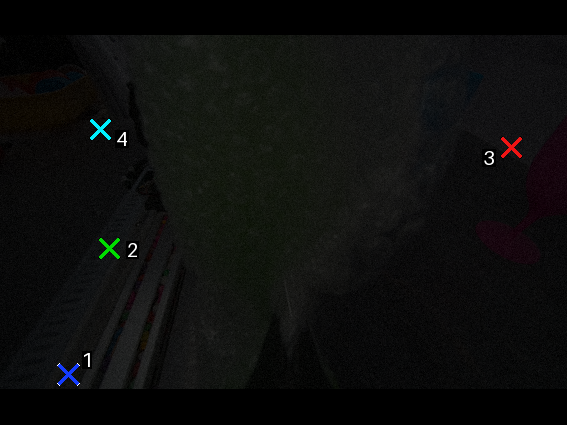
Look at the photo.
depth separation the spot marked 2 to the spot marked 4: 26 cm.
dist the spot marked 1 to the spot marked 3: 88 cm.
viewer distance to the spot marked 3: 49 cm.
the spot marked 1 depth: 19 cm.
